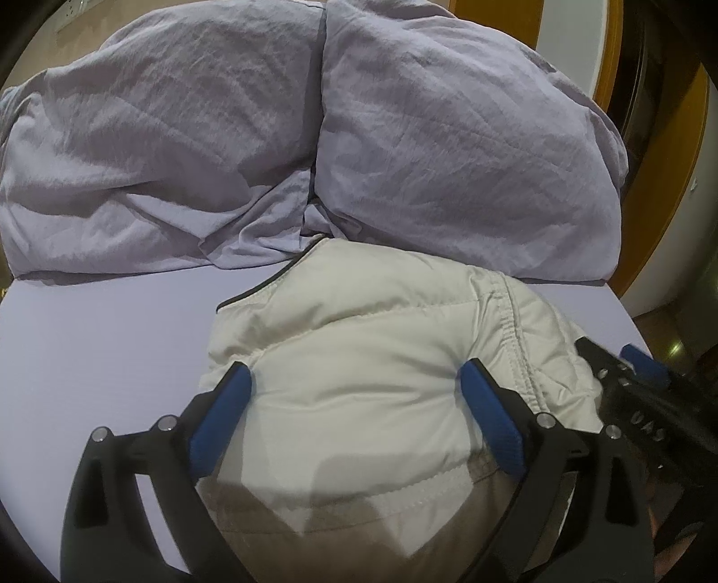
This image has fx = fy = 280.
Would you say the spot at (x=453, y=435) lies more than 4 cm from where the camera is? Return JSON.

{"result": true}

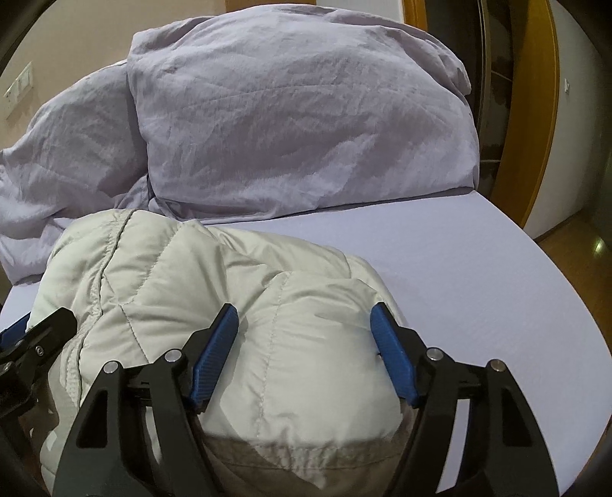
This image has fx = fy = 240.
Would you say the spot at (x=354, y=433) lies more than 4.8 cm from where the camera is? Return JSON.

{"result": true}

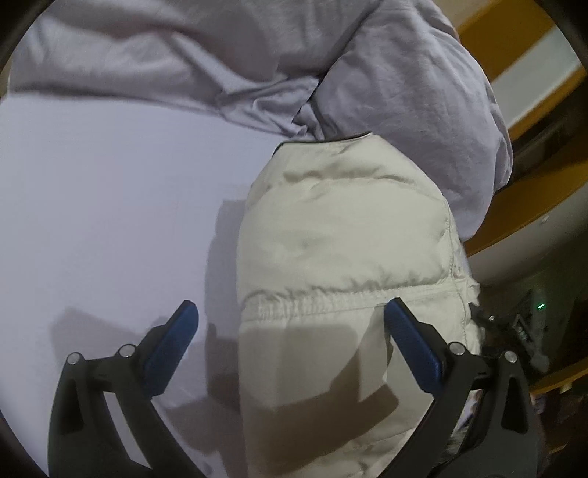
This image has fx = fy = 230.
Would you say the spot at (x=287, y=312) lies more than 4 cm from where the camera is? Return JSON.

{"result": true}

